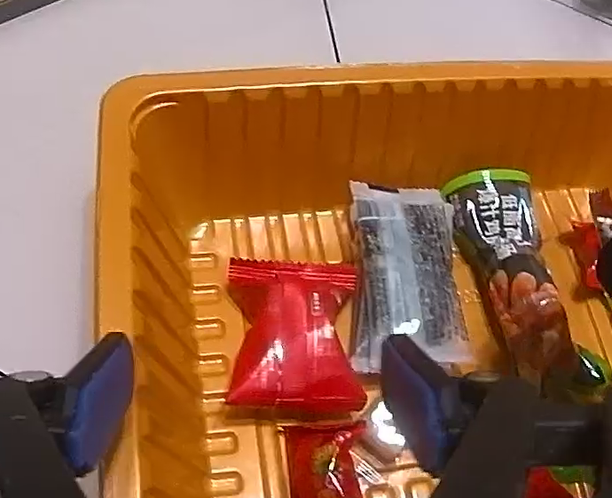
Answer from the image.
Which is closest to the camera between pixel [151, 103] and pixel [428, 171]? pixel [151, 103]
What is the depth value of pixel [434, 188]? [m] About 0.312 meters.
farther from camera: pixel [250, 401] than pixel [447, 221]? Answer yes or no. no
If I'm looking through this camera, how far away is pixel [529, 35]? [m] 0.403 meters.
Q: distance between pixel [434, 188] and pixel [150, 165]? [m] About 0.136 meters.
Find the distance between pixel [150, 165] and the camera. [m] The camera is 0.255 meters from pixel [150, 165].
